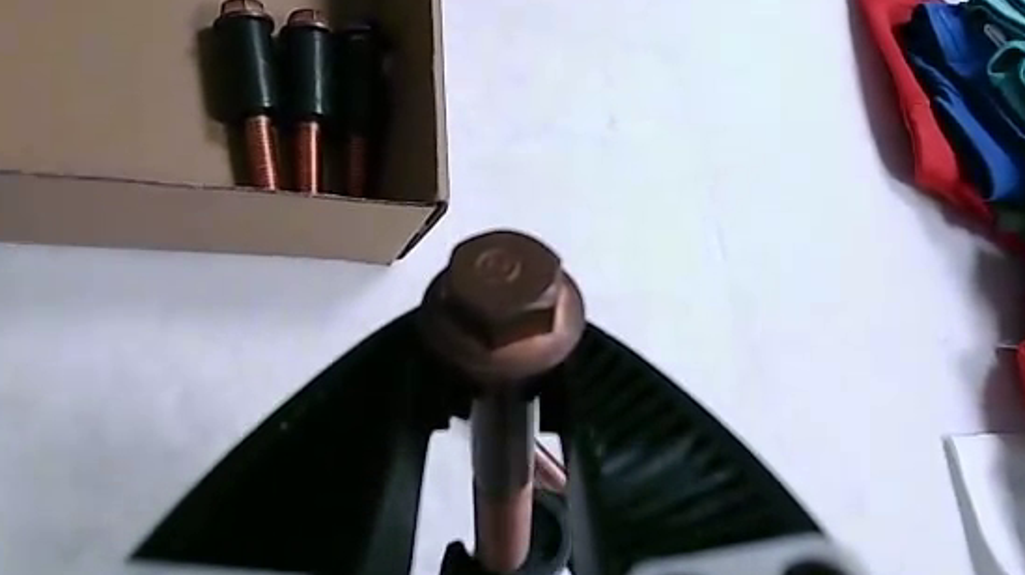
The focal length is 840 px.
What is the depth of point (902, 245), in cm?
45.1
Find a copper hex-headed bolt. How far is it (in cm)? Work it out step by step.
Location: (245, 25)
Edges: (223, 95), (277, 91)
Span in the image = √((277 − 223)² + (95 − 91)²) = 54 px
True span ≈ 2.0 cm
Depth = focal length × true span ÷ span in the image = 840 × 2.0 ÷ 54 = 31.1 cm
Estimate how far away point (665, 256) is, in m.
0.377
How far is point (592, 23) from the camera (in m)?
0.423
